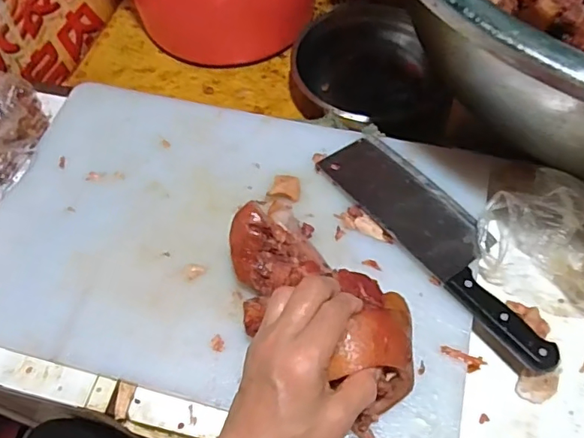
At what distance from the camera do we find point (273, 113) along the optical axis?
2.589 feet

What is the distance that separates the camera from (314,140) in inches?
23.44

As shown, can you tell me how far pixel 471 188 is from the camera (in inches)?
21.62

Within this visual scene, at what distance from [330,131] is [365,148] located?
4.8cm

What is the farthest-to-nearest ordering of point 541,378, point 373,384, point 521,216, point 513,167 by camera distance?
point 513,167, point 521,216, point 541,378, point 373,384

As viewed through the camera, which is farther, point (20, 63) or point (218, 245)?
point (20, 63)

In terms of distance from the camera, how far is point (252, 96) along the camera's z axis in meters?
0.82

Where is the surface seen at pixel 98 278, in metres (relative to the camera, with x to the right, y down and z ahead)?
(-0.189, 0.059, 0.505)

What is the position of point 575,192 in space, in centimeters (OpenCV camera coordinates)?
(25.9, -2.3, 47.6)

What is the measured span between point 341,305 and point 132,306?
234 millimetres

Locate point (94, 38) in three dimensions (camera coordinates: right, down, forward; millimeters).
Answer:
(-342, -309, 919)

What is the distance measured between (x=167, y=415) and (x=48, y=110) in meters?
0.43

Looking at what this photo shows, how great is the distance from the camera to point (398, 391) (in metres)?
0.40

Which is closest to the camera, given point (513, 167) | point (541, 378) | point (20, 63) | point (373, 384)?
point (373, 384)

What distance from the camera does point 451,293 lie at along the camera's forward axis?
47.5cm

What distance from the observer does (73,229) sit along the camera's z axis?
0.54 metres

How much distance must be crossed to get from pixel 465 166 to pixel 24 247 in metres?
0.47

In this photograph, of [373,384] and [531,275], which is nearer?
[373,384]

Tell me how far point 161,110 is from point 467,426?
0.47 m

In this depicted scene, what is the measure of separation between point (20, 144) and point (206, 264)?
0.27 meters

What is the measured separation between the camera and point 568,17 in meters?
0.59

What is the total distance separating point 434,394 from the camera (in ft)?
1.40

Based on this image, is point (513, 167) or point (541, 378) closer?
point (541, 378)
